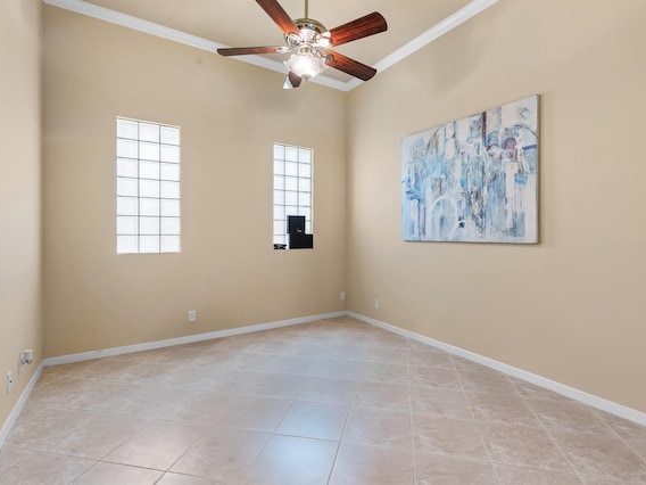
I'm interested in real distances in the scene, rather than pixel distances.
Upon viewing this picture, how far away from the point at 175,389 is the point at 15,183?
74.0 inches

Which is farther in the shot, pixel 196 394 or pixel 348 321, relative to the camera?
pixel 348 321

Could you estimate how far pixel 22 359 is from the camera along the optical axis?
2.53m

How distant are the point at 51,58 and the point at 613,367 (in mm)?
5394

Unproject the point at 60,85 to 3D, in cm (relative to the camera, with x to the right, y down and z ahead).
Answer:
(-249, -149, 332)

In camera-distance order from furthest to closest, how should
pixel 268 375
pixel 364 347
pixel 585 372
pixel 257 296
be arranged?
pixel 257 296
pixel 364 347
pixel 268 375
pixel 585 372

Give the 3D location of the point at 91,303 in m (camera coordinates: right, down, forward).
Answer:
(-2.32, 0.61, 3.49)

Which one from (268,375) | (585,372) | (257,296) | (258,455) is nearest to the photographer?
(258,455)

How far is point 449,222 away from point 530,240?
87 centimetres

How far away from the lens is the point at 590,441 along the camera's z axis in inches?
77.7

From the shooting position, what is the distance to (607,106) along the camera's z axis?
7.54 feet

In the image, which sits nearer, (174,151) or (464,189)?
(464,189)

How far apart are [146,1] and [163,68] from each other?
627mm

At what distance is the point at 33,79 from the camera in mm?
2888

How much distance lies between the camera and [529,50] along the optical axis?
2.77 m

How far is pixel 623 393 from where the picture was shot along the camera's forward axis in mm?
2238

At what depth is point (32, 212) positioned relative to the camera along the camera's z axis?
9.37ft

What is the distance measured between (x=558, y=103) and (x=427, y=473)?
2.79 meters

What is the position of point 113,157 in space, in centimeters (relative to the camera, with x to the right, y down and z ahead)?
(-216, -87, 357)

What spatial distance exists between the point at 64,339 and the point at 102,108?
2322 mm

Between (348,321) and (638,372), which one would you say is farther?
(348,321)

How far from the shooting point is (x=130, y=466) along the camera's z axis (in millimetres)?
1862

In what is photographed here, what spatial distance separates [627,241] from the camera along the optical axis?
2.21 m
